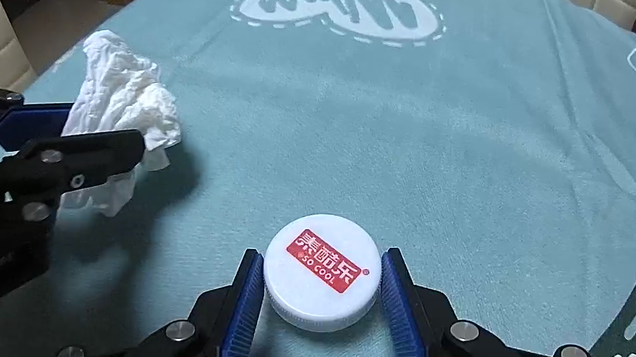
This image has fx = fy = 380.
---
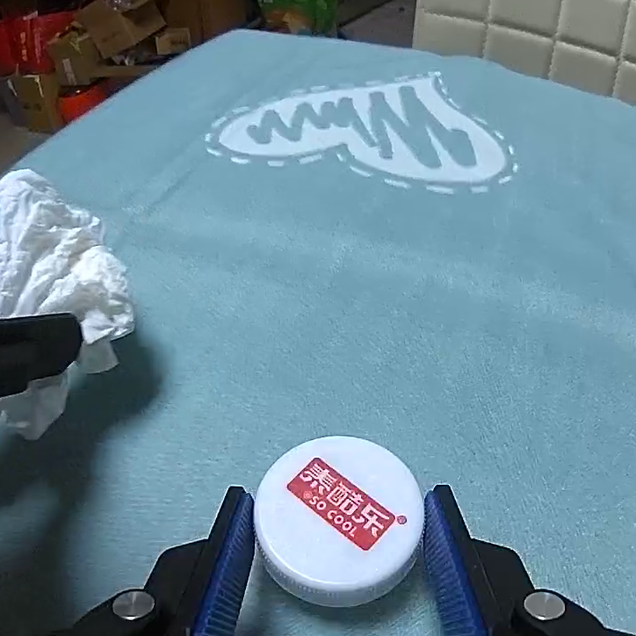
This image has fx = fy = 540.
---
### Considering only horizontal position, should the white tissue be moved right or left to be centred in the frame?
right

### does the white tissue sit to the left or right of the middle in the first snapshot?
left

